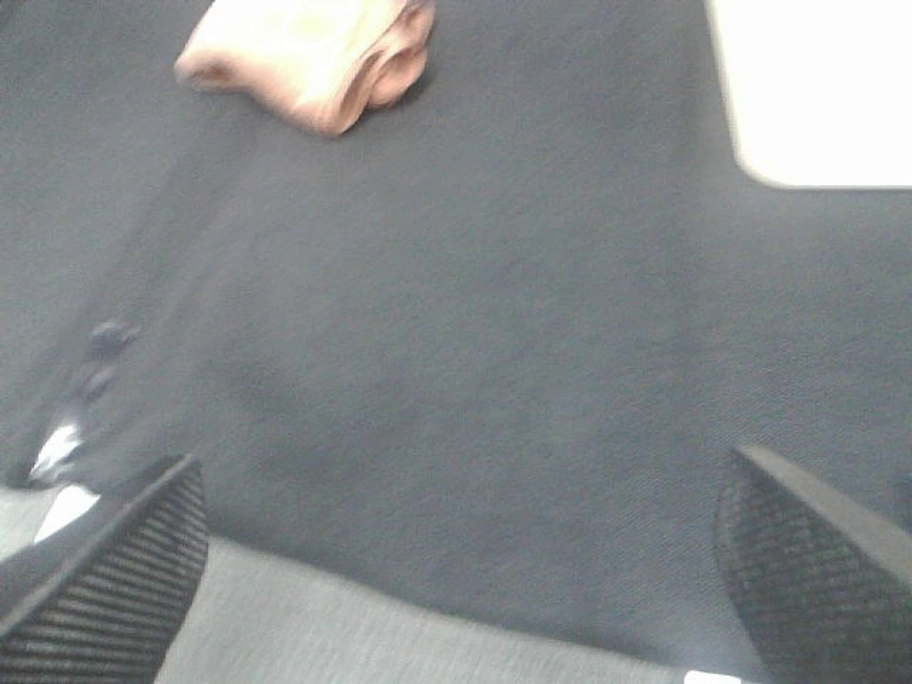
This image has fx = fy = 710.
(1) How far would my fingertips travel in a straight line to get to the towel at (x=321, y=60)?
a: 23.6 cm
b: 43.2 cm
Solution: b
